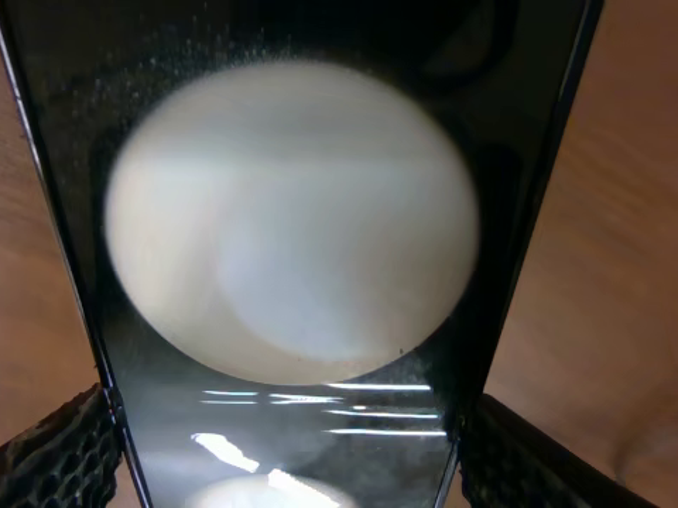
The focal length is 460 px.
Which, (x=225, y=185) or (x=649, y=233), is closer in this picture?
(x=225, y=185)

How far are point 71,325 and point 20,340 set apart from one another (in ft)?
0.105

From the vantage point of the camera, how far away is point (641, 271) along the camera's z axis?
0.301m

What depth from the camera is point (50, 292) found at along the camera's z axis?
234mm

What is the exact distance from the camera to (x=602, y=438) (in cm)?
38.6

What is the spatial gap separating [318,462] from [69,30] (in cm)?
9.0

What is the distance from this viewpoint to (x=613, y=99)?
23.9 cm

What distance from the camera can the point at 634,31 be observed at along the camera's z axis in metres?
0.224

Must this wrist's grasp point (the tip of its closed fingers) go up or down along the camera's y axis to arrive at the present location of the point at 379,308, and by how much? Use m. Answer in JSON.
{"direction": "up", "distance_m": 0.025}

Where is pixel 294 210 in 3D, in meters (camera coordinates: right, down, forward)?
(-0.007, -0.007, 0.071)

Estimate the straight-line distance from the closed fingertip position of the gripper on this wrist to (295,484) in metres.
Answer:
0.019

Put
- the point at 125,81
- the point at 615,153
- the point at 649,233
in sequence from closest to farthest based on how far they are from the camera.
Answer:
the point at 125,81
the point at 615,153
the point at 649,233

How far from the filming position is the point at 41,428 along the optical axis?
0.234 ft

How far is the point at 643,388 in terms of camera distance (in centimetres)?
36.1

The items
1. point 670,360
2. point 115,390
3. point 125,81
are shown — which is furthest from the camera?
point 670,360

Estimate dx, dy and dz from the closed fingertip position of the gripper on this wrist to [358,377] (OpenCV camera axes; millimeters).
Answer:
(13, -11, -8)

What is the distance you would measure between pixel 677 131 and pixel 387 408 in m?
0.253

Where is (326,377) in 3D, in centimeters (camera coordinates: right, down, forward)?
(-0.2, 2.3, 8.6)

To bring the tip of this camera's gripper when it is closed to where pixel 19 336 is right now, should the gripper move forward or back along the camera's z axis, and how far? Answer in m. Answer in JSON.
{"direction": "forward", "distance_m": 0.149}

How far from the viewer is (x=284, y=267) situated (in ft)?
0.245

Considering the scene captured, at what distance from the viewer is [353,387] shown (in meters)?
0.088

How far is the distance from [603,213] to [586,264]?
3.4 cm

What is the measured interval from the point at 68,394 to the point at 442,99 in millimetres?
296

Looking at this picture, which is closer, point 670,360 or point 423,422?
point 423,422

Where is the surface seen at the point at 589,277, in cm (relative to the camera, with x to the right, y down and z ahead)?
(15.4, 1.4, 29.6)

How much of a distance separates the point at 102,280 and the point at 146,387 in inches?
0.94

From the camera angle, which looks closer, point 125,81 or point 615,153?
point 125,81
